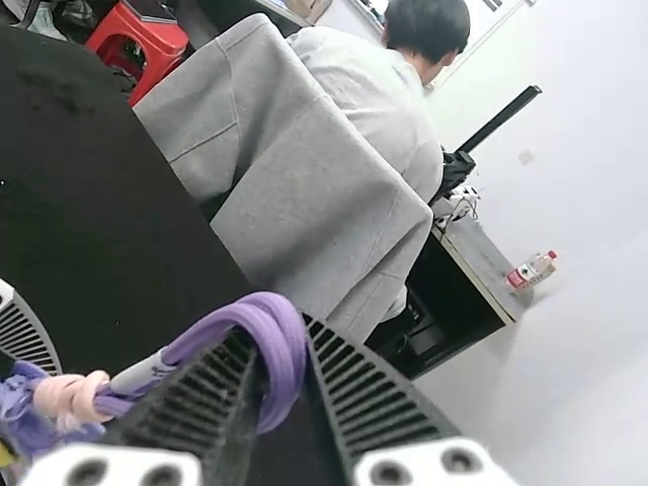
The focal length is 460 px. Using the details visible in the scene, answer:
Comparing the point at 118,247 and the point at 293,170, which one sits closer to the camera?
the point at 118,247

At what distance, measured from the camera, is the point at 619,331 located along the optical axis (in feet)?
5.14

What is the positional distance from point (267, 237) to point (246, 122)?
0.20 m

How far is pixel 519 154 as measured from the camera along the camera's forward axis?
2.08 meters

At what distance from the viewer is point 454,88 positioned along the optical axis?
7.316 feet

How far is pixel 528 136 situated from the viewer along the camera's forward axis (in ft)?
6.80

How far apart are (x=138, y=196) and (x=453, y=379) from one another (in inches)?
67.59

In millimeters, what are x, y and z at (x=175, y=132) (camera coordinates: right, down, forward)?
(-255, -191, 825)

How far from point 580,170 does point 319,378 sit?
221.4 centimetres

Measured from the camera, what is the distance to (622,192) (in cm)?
190.4

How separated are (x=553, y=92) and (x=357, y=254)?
68.48 inches

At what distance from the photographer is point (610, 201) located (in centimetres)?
192.2

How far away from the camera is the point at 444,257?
1860mm

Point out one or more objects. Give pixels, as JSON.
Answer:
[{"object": "strap", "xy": [274, 313]}]

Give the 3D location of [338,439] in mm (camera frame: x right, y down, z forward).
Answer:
(4, 38, 86)

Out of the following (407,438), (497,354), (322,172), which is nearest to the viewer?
(407,438)

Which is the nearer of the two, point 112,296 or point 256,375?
point 256,375

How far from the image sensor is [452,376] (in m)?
1.96
